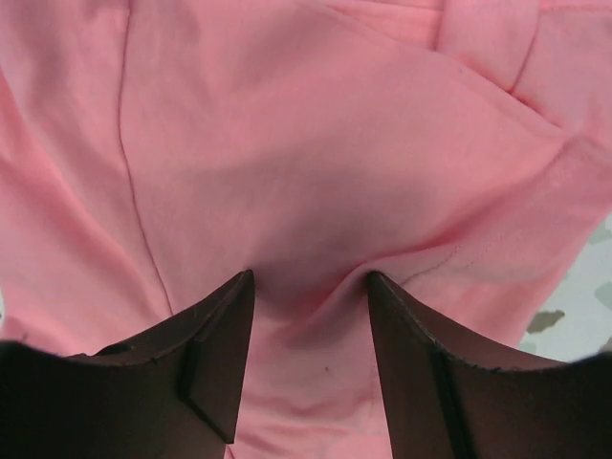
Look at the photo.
Query: Distance between end-effector fingertips and the pink t-shirt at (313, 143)? Tell me briefly.
Result: 2.1 in in a straight line.
